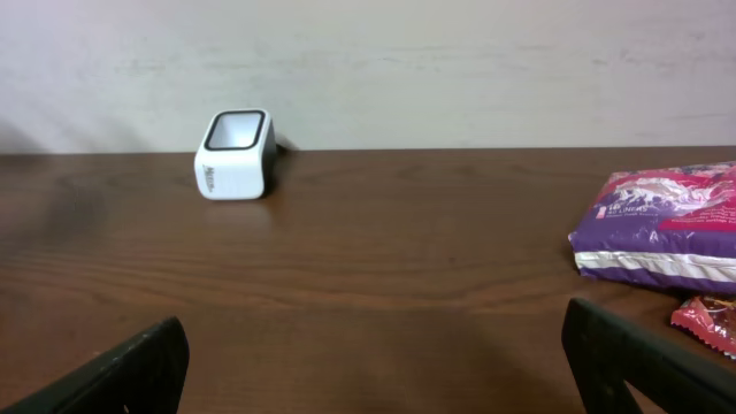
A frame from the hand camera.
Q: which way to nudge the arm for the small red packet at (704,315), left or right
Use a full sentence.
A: Relative to my fingers, the small red packet at (704,315) is on my right.
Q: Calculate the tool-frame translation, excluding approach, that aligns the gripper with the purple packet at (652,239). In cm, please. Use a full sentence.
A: The sideways and vertical offset from the gripper's axis to the purple packet at (652,239) is 22.1 cm right and 7.1 cm down.
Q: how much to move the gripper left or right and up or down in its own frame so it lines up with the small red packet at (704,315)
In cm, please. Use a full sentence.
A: To center the small red packet at (704,315) on the tool axis, the gripper moves 25.3 cm right and 11.9 cm down.
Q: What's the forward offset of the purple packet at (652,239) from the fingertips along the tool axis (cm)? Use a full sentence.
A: For the fingertips to be even with the purple packet at (652,239), the arm must advance 17.8 cm.
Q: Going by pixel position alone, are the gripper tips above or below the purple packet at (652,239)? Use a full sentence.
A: In the 2D image, the gripper tips are below the purple packet at (652,239).
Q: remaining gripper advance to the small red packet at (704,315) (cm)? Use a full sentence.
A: Along the tool axis, the small red packet at (704,315) sits beyond the tool tip by 14.8 cm.
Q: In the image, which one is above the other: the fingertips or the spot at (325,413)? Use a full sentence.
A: The fingertips appear above the spot at (325,413) in the image.
